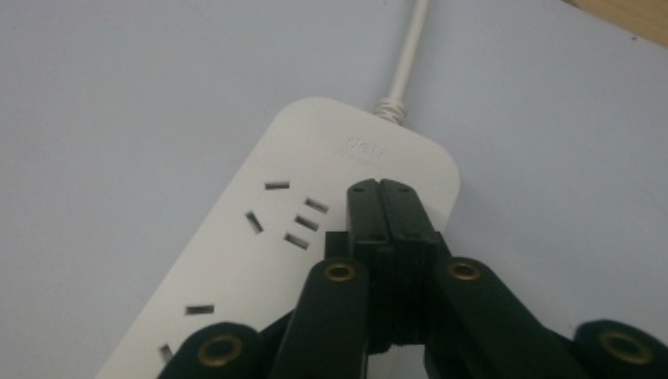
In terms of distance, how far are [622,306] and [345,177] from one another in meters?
0.12

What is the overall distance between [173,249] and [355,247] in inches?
3.64

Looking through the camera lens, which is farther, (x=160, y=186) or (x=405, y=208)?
(x=160, y=186)

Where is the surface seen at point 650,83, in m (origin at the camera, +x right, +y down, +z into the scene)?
(0.160, -0.054, 0.185)

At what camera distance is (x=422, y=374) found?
11.5 centimetres

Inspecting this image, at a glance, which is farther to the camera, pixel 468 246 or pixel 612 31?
pixel 612 31

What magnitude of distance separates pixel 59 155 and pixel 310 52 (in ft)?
0.39

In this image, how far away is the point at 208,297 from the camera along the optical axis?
0.10m

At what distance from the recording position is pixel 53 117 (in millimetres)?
163

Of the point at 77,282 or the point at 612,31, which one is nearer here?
the point at 77,282

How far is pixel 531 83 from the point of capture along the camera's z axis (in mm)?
181

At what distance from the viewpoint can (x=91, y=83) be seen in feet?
0.56

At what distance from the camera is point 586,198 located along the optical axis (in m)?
0.16

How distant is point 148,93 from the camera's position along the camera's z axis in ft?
0.56

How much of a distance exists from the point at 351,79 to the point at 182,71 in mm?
81

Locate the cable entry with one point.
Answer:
[398,107]

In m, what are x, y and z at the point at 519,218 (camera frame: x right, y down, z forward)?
(0.076, 0.012, 0.150)

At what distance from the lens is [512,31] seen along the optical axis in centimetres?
19.5
